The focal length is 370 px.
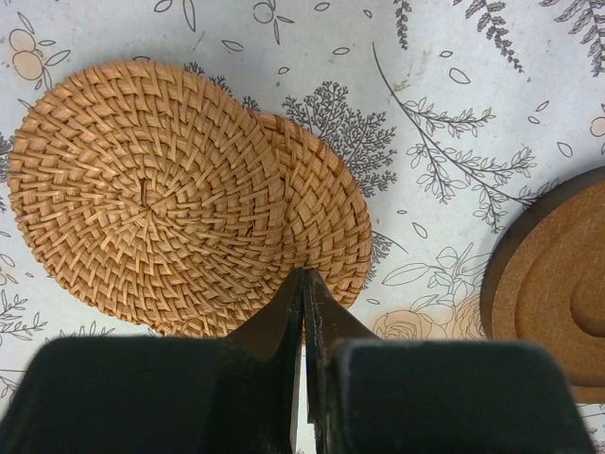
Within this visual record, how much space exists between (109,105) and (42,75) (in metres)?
0.032

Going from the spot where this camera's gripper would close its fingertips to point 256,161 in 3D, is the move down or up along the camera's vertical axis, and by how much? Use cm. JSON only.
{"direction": "up", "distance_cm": 4.3}

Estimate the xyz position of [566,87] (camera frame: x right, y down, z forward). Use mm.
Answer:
(95, -53, 134)

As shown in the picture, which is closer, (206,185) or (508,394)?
(508,394)

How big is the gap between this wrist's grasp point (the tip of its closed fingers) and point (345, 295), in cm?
1.9

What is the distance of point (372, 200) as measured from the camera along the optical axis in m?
0.147

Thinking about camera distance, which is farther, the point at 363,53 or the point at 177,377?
the point at 363,53

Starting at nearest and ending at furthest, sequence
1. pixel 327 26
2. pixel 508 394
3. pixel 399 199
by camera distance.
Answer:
1. pixel 508 394
2. pixel 327 26
3. pixel 399 199

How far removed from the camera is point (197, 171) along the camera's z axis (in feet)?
0.427

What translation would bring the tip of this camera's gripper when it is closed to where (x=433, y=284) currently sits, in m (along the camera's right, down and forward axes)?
(0.056, 0.004, 0.010)

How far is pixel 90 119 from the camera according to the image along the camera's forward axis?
124 mm

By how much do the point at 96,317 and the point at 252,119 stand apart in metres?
0.114

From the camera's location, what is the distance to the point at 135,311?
5.72 inches

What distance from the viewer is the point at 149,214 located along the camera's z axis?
0.135m

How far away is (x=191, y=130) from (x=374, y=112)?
0.216 feet

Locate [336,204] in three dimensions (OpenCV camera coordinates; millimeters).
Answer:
(11, -10, 141)

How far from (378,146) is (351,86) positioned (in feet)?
0.079

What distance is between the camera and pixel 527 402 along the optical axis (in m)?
0.030

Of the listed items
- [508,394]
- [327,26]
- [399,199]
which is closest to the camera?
[508,394]

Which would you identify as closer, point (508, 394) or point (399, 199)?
point (508, 394)

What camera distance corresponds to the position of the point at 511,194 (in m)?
0.147

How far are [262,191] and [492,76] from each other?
0.305 ft

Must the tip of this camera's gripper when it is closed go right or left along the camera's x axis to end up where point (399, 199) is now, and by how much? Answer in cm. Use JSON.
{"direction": "right", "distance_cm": 3.8}

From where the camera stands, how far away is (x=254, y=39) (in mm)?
128

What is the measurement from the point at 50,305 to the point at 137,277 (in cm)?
5.4

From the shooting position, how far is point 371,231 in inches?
5.80

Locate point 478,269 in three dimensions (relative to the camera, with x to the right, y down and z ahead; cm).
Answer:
(7.4, 1.6, 15.7)
